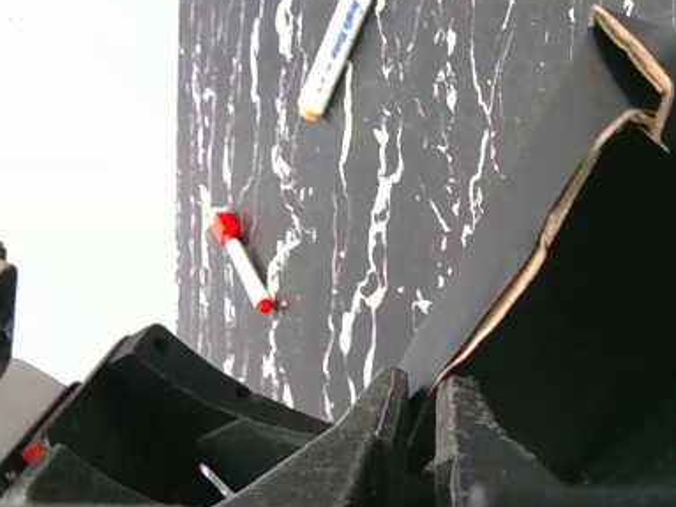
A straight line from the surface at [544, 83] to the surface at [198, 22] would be 44.5 centimeters long.
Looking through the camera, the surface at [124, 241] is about 70.9 centimeters away.
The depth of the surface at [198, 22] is 63.1 centimeters.
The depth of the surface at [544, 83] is 24.1 centimeters.
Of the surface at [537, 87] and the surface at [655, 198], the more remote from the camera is the surface at [537, 87].
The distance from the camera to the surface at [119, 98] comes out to 70.7 centimeters.
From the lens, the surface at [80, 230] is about 69.6 centimeters away.
